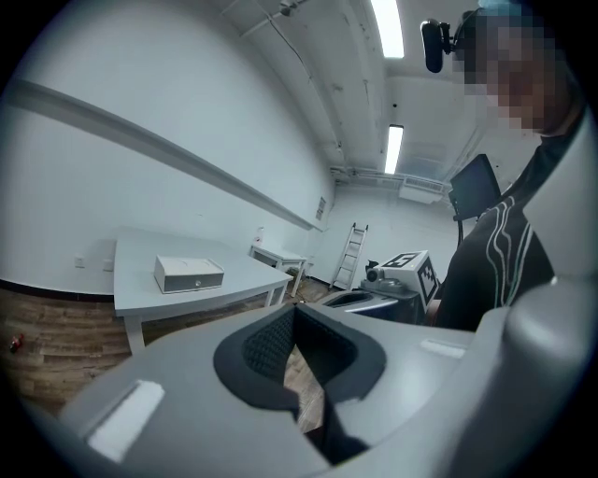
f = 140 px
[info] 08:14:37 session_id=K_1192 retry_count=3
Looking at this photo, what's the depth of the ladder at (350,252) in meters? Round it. 3.7 m
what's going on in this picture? it's a fisheye view of a white room with a wood-look floor, where a person in a dark top stands at the right by some equipment and a white table sits to the left.
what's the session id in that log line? the session id is K_1192.
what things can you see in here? tables, a white box, a ladder, a person, a monitor, ceiling lights
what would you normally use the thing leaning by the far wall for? it's for climbing up to reach high places.
